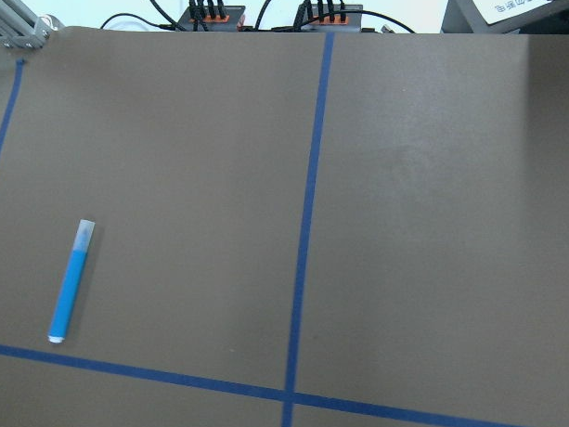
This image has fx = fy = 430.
The camera is separated from the spot at pixel <313, 348> by 42 centimetres.
In the real scene, the spot at pixel <449, 151> and the spot at pixel <130, 256> are separated by 36 centimetres, point to point.
The spot at pixel <226, 328> lies at a distance from the spot at pixel <343, 260> of about 14 centimetres.
From the lens, the spot at pixel <130, 256> is about 47 centimetres away.
A string stretched from the spot at pixel <430, 165> to the spot at pixel <313, 348> would measure 22 centimetres.
The camera's distance to the spot at pixel <343, 260> comes out to 43 centimetres.
